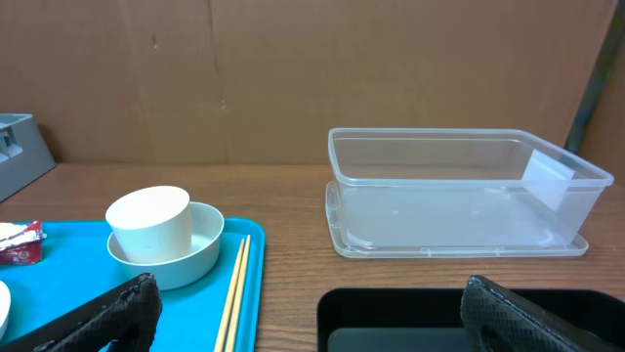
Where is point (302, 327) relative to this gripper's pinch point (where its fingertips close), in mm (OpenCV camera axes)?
(-7, 108, 202)

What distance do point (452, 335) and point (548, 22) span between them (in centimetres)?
54.4

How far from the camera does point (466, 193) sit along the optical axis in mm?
351

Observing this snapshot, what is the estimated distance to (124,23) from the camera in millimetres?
525

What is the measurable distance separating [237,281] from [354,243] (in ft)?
0.481

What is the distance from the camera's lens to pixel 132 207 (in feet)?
1.052

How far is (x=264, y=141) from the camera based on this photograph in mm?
623

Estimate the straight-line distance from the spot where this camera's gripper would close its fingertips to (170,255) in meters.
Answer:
0.269

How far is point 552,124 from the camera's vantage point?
0.610m

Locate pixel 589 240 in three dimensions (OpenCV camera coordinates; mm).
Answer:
(371, 87, 416)

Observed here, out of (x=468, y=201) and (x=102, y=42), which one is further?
(x=102, y=42)

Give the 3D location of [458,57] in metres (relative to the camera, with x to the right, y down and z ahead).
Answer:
(0.261, -0.206, 0.552)

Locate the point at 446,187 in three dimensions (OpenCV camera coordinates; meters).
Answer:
(0.149, 0.014, 0.344)

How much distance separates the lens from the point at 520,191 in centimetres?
34.8

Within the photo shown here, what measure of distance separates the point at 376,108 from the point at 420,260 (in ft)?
1.024

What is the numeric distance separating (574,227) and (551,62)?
13.14 inches

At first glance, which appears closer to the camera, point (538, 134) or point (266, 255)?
point (266, 255)

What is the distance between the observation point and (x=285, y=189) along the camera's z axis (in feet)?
1.797

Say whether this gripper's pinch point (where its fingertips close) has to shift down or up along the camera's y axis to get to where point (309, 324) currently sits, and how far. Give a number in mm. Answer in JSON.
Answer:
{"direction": "down", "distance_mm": 107}

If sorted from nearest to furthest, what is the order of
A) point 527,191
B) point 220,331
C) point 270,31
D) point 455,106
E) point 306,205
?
point 220,331
point 527,191
point 306,205
point 270,31
point 455,106

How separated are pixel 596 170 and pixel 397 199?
0.774 ft

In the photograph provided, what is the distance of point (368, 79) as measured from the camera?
57.0 cm

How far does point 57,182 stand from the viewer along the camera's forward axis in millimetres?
570

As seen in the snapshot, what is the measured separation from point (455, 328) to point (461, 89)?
0.440 m

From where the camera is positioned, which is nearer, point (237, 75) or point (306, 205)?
point (306, 205)

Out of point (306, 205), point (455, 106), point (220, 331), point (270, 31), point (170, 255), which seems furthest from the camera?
point (455, 106)

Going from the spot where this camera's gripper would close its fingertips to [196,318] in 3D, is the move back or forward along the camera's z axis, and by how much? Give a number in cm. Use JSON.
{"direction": "forward", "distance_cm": 20.7}
